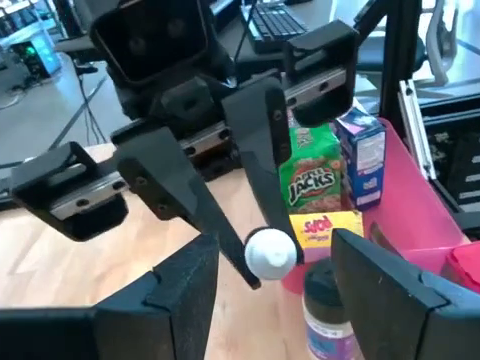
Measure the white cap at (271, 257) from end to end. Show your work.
Physical span ≈ 1.8 cm
Endpoints: (271, 228), (271, 279)
Span in pixels = 279 - 228 = 51 px
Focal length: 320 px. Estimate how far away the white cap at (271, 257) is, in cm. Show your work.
Depth = focal length * physical span / span in pixels = 320 * 1.8 / 51 = 11.3 cm
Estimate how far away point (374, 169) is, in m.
0.388
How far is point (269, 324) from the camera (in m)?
0.335
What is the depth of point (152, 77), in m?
0.158
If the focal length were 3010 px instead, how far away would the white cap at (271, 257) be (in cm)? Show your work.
Depth = focal length * physical span / span in pixels = 3010 * 1.8 / 51 = 106.2 cm
